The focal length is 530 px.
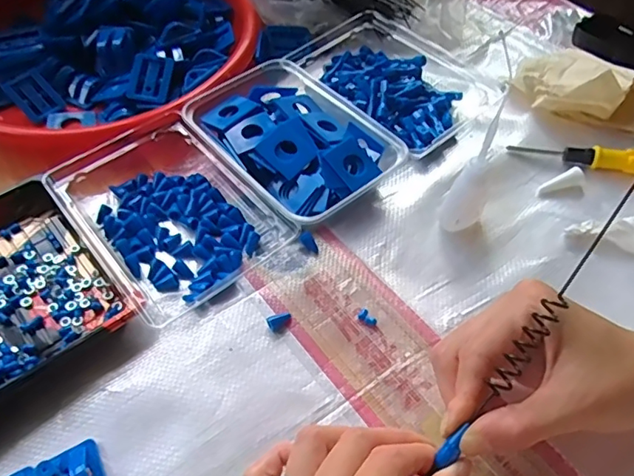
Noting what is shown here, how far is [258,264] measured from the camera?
38.7cm

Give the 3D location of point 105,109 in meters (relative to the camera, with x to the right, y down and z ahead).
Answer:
(-0.196, -0.120, 0.488)

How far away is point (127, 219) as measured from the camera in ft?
1.327

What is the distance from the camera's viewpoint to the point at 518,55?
1.778 ft

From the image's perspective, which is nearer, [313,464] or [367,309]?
[313,464]

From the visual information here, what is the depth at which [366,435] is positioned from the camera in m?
0.258

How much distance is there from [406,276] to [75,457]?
0.236m

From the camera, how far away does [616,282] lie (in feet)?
1.206

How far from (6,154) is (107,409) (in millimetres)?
270

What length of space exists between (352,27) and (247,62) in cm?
12.2

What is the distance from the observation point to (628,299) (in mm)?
362

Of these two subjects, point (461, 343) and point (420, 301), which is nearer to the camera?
point (461, 343)

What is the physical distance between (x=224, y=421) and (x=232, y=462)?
0.024 m

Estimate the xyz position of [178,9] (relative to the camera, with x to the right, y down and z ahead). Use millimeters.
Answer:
(-138, -227, 523)

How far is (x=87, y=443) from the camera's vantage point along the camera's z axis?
311 mm

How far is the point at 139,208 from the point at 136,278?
59 mm

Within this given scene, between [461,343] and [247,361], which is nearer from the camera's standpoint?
[461,343]

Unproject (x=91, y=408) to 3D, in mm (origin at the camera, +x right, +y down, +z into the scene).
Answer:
(-140, 106, 328)

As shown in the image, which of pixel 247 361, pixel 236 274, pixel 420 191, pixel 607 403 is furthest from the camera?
pixel 420 191

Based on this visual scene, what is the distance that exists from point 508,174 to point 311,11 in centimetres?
26.3

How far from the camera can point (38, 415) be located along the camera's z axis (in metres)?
0.328

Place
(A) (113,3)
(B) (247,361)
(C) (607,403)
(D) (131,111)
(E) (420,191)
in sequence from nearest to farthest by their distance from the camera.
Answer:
(C) (607,403), (B) (247,361), (E) (420,191), (D) (131,111), (A) (113,3)

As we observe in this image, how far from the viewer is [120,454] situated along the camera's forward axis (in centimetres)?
31.0
